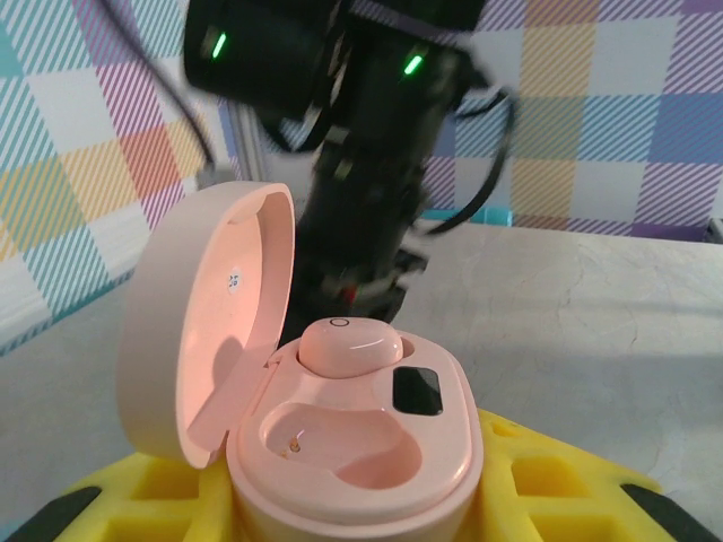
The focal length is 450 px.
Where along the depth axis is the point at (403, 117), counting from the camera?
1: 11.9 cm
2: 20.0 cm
2: 20.0 cm
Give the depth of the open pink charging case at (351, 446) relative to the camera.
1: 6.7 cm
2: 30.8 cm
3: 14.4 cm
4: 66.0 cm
1: 6.7 cm
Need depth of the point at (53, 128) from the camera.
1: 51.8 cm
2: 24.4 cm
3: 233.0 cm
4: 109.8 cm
1: 51.8 cm
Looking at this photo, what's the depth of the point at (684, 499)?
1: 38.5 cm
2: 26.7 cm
2: 26.7 cm
